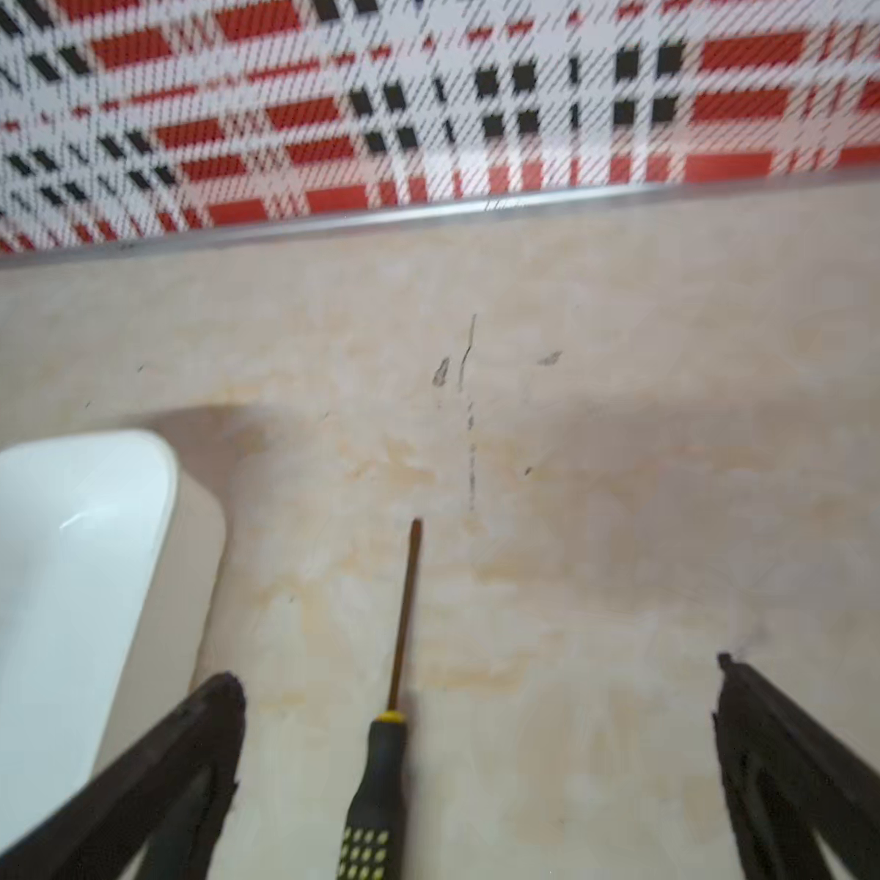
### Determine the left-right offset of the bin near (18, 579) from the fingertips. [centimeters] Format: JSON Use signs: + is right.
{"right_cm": -28.3}

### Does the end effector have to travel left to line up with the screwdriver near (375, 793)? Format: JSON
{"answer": true}

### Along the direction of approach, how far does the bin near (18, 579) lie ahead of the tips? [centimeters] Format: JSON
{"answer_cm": 17.3}

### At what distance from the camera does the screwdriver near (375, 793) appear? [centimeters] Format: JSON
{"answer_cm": 22.1}

